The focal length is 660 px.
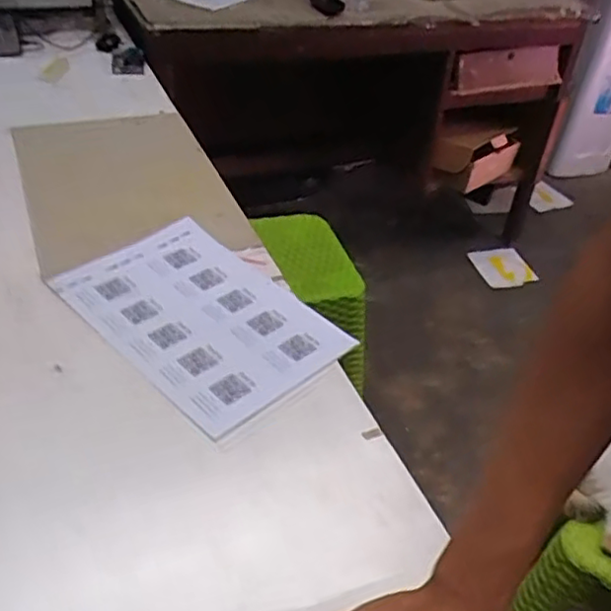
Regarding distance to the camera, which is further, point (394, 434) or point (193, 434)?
point (394, 434)

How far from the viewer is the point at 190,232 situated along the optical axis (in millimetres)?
916

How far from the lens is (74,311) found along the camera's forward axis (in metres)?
0.802

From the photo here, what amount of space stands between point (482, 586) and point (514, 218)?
2.026 meters

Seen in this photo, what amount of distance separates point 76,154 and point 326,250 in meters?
0.489

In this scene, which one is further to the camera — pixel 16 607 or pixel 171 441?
pixel 171 441

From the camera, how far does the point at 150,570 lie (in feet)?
1.857

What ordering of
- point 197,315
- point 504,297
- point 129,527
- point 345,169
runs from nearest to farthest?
point 129,527
point 197,315
point 504,297
point 345,169

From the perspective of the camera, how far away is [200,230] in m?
0.924

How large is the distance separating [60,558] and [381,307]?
5.100ft

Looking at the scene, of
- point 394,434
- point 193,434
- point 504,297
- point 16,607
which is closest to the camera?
point 16,607

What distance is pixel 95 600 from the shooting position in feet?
1.783

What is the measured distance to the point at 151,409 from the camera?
0.702m

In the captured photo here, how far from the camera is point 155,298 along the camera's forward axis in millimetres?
812

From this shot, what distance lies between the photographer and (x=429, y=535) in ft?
1.811

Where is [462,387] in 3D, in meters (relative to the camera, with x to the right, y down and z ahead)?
(0.396, 0.207, 1.648)

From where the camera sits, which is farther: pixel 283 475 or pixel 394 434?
pixel 394 434

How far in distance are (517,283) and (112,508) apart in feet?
5.983

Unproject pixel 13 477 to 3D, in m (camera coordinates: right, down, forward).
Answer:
(-0.275, 0.162, 0.628)

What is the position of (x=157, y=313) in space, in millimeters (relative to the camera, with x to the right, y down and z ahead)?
(-177, 10, 793)

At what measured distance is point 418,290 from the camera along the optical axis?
2.114m

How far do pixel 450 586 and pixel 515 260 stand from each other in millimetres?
1865

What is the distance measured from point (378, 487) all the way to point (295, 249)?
0.734m
